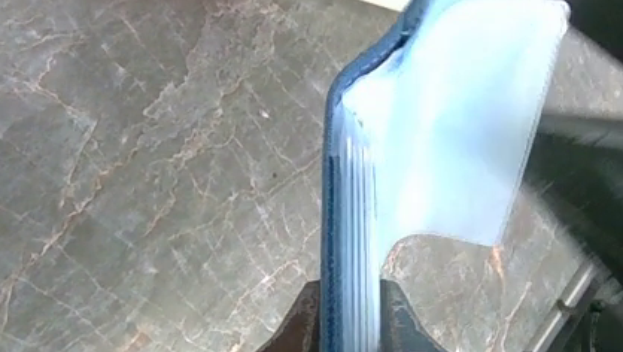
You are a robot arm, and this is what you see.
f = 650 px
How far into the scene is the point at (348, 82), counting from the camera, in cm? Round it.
13
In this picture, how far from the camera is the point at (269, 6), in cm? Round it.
32
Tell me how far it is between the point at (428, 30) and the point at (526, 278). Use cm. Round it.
34
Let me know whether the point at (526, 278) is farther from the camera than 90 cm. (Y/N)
N
